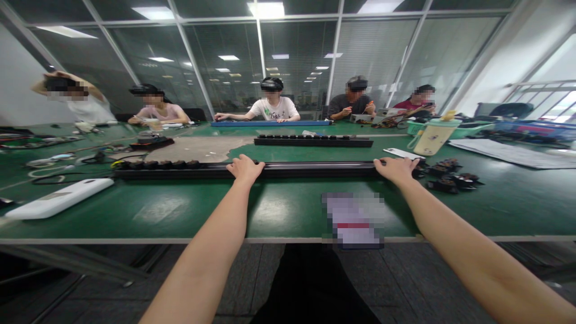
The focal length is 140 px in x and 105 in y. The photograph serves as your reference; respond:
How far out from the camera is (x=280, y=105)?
1.599m

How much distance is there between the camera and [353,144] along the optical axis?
2.413 ft

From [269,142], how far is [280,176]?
0.392 metres

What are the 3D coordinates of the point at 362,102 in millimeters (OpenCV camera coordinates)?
(836, -980, 1622)

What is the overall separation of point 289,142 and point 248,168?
452mm

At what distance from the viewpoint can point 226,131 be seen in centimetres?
137.6

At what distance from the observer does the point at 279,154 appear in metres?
0.638

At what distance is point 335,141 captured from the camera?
0.745 meters

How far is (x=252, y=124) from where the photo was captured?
4.247 feet

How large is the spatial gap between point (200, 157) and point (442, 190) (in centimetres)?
83.9

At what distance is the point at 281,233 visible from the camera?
26.0cm

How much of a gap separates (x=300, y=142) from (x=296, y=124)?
0.632 meters

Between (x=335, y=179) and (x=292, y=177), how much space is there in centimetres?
13.3

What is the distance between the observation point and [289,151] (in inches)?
26.39

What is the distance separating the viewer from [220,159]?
597mm

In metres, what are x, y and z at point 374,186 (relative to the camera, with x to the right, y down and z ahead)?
(0.235, 0.074, 0.393)

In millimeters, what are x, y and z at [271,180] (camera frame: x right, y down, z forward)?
(-60, 55, 437)
